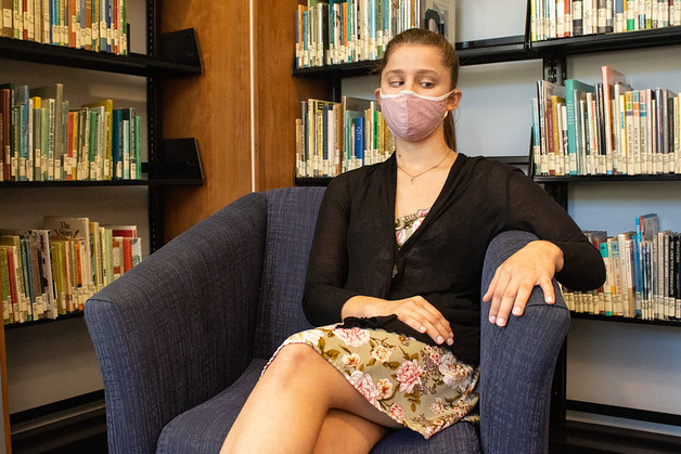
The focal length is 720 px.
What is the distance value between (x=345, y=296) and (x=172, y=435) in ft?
1.45

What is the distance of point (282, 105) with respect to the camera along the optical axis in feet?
9.48

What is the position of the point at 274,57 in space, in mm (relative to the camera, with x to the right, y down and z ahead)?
(-262, -674, 2842)

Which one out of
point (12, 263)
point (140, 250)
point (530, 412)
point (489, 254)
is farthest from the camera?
point (140, 250)

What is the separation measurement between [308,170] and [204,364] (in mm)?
1430

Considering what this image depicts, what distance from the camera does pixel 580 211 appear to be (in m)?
2.62

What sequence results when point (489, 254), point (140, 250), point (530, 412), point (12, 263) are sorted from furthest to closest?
point (140, 250) > point (12, 263) > point (489, 254) > point (530, 412)

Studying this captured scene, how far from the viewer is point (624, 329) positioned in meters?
2.57

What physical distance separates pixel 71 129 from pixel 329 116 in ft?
3.20

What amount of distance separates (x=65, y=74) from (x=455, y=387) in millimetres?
2017

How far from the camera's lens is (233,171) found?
9.16 ft

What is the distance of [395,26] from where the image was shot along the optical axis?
2.68m

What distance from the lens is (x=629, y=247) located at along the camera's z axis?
2277mm

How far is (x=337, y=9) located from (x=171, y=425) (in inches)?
75.3

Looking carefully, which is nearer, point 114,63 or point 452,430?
point 452,430

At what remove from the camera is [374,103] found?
2801 millimetres

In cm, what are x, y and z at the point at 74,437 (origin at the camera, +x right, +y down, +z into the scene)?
(-90, 71, 243)

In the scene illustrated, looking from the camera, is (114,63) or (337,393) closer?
(337,393)

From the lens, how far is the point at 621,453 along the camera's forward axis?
228 cm

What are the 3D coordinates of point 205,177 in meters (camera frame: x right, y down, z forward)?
(-0.55, -0.20, 2.89)

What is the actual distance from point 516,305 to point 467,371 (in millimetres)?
296

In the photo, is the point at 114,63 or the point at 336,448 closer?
the point at 336,448

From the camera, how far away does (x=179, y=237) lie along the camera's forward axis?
1.70 m
